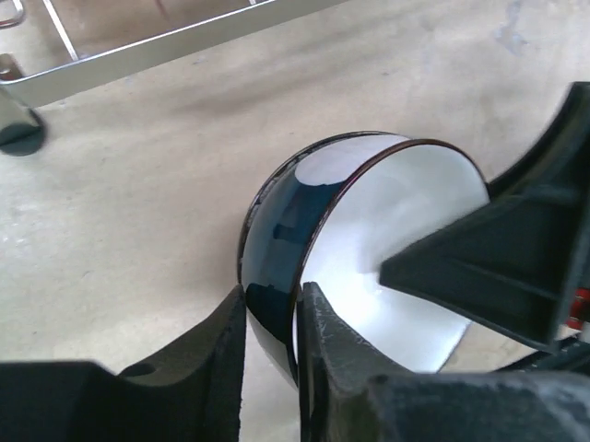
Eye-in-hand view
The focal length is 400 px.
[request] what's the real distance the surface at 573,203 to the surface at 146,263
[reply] Just about 0.190 meters.
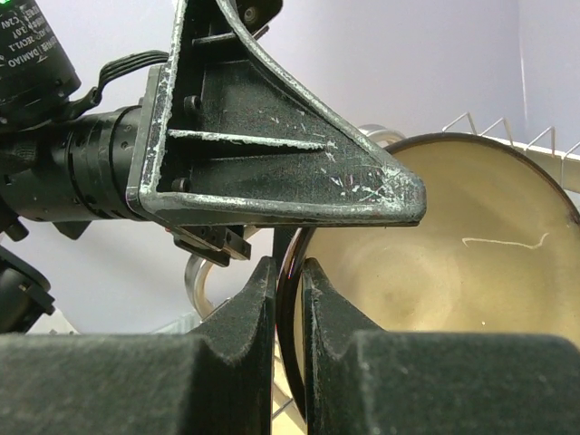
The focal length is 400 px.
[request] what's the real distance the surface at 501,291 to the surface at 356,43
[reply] Just about 0.546 meters.
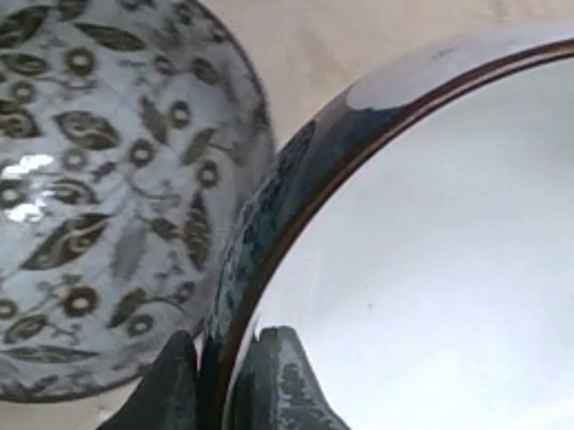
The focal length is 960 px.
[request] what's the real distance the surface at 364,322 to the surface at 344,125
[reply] Just about 0.034 meters.
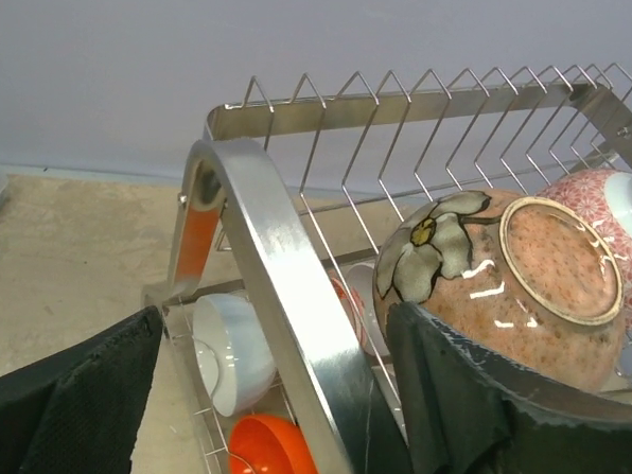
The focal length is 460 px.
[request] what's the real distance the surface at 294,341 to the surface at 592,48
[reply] Just about 0.634 meters.
